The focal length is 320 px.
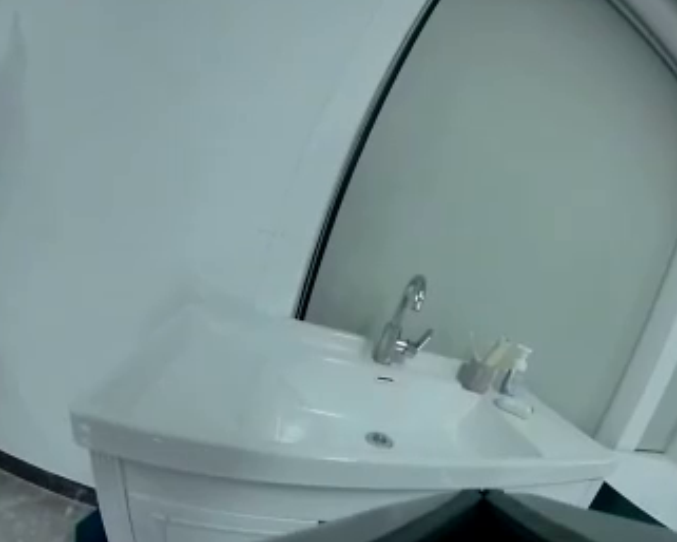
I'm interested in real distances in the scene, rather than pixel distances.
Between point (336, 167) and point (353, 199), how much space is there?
0.590 ft

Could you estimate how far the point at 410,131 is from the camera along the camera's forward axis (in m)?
0.991

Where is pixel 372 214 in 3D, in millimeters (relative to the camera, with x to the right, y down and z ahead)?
(98, -176, 1011)

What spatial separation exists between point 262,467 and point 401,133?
952 millimetres

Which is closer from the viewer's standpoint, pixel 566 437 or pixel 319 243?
pixel 566 437

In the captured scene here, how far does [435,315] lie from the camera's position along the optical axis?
1.041 m

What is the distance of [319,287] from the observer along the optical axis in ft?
3.369

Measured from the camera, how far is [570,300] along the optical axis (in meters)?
1.054

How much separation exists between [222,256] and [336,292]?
0.346 m

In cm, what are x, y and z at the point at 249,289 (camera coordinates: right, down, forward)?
(-22.6, 4.4, 86.9)

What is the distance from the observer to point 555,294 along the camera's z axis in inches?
41.37

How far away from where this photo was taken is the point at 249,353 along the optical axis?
74.1 centimetres

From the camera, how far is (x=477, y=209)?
101.3 cm

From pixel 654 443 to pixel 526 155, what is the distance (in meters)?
2.089

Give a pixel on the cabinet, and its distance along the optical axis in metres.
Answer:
[239,509], 0.411 metres

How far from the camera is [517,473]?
41.3 centimetres

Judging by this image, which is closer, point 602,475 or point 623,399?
point 602,475

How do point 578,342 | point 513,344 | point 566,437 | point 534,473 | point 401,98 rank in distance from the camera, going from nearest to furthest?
point 534,473
point 566,437
point 513,344
point 401,98
point 578,342
